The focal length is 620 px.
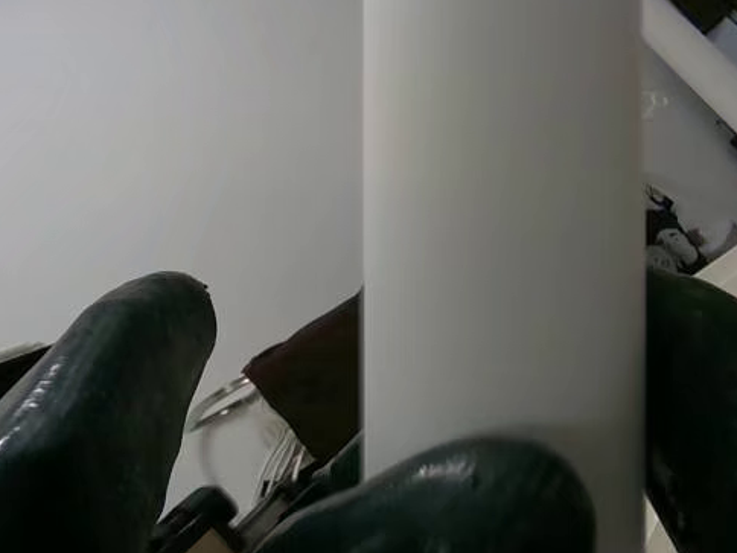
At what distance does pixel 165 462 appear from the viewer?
0.074 meters

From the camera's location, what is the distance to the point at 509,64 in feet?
0.227

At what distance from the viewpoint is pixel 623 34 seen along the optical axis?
0.073 metres

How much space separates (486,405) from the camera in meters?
0.070

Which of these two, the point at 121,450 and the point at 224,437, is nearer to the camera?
the point at 121,450

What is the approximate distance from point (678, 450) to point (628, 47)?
0.047 meters

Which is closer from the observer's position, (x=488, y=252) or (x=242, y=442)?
(x=488, y=252)

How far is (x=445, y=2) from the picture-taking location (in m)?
0.070

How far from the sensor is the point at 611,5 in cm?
7.2

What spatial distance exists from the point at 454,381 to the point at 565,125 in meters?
0.032

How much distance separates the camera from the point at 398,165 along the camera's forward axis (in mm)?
73

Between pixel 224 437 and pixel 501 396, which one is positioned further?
pixel 224 437

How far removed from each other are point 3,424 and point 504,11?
69 mm

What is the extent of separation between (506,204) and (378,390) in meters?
0.027

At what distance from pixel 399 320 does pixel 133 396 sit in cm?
3.1

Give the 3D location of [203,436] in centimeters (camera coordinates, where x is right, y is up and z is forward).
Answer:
(-22.5, -21.5, 82.7)

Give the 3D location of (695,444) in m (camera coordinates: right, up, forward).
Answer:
(0.035, -0.018, 0.070)

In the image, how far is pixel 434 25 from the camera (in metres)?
0.071

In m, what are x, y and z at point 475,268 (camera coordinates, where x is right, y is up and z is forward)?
(0.012, 0.001, 0.071)

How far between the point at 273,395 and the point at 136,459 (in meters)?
0.708

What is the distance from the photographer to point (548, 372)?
0.070m
